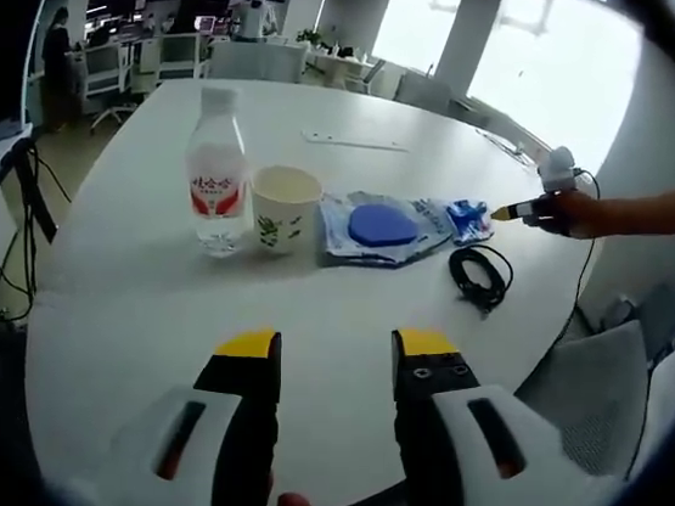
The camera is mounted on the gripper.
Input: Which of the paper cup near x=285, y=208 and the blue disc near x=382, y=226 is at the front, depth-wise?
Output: paper cup
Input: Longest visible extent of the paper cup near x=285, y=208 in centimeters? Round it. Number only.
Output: 9
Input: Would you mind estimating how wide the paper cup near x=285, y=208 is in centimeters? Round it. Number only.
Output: 6
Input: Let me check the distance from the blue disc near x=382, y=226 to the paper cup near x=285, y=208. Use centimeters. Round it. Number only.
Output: 16
